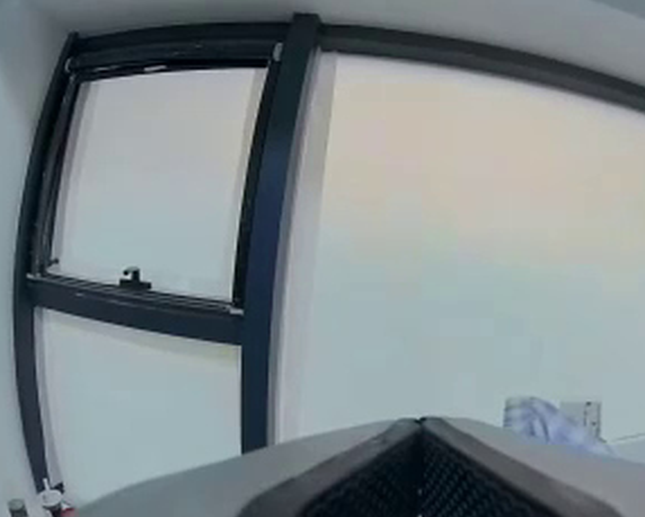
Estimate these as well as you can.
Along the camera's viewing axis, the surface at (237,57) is 961 mm out.
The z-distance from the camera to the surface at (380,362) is 942 mm.
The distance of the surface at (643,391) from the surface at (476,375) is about 641 mm.
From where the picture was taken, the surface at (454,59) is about 887 mm away.
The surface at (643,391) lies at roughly 773 mm from the camera.
